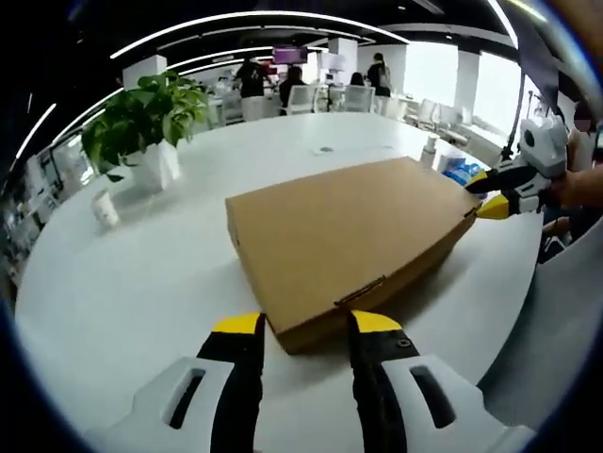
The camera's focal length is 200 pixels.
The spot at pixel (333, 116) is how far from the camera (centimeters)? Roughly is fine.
93 cm.
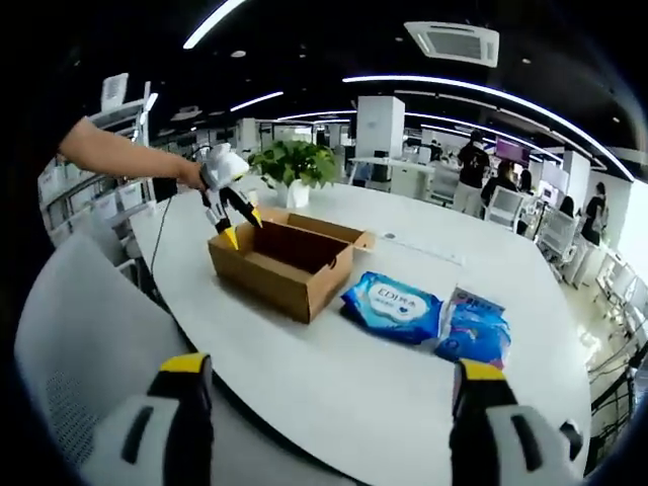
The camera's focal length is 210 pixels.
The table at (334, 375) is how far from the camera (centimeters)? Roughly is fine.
27 cm.
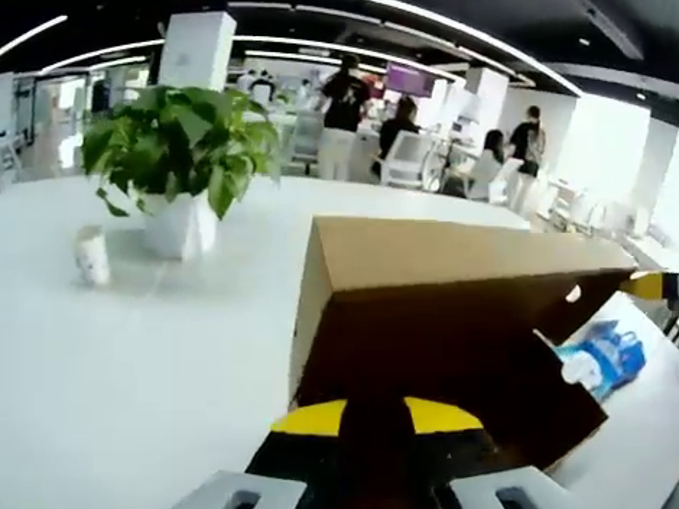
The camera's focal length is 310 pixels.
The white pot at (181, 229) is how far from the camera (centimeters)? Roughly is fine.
47 cm.
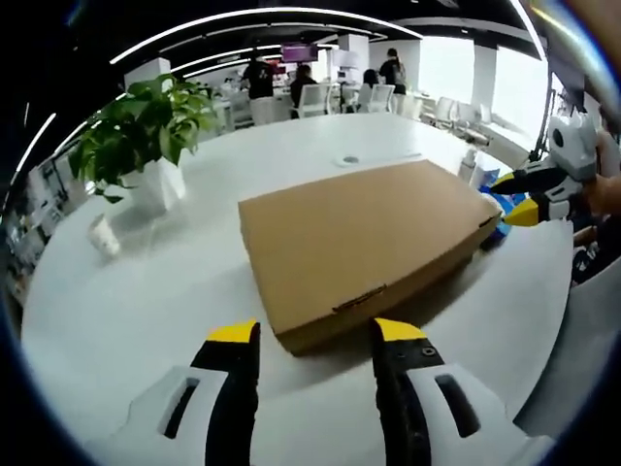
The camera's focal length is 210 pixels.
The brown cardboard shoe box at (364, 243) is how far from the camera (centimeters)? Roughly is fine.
16 cm.
